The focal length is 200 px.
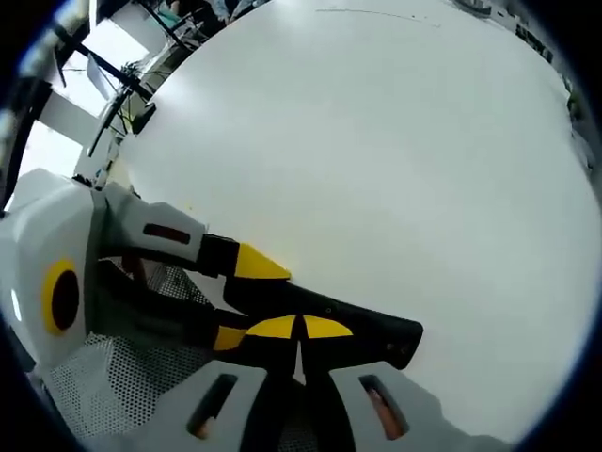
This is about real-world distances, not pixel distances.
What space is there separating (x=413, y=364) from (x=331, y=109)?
24.0 centimetres

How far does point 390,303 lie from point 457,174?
0.391ft

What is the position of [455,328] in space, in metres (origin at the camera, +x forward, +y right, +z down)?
(0.101, 0.118, 0.078)

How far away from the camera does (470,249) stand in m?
0.110

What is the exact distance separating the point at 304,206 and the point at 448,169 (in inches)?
5.07

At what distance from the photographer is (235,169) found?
0.195 meters

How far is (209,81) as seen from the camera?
285 millimetres

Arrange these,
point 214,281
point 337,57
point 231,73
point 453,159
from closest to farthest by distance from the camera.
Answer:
point 453,159, point 214,281, point 337,57, point 231,73

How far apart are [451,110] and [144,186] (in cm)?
45.6

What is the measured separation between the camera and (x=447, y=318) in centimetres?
10.6

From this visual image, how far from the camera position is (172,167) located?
0.800 ft

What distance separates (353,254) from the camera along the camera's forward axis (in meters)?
0.141

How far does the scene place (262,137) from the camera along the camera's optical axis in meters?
0.193

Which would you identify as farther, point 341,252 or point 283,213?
point 283,213

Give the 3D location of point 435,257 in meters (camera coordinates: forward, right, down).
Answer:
(0.120, 0.099, 0.023)

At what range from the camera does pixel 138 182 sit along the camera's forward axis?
284mm

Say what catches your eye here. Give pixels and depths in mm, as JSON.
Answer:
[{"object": "white table", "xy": [376, 141], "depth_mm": 153}, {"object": "remote control", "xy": [372, 330], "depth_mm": 98}]
